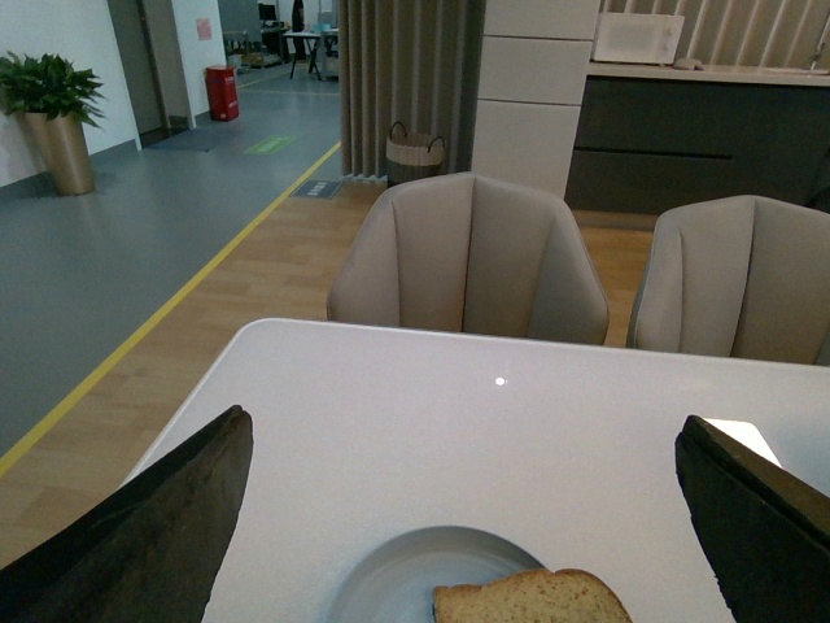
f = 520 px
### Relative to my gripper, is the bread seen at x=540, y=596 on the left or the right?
right

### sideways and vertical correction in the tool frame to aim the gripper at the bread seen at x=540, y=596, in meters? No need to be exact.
right by 0.09 meters, then down by 0.32 meters

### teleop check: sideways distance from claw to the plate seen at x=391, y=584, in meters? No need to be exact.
left by 0.03 meters

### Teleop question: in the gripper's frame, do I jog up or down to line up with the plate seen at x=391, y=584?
down

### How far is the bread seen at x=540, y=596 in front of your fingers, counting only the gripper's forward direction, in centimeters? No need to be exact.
16 centimeters

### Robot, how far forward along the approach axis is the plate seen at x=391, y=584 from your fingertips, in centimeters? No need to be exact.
19 centimeters

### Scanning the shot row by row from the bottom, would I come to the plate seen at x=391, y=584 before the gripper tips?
yes

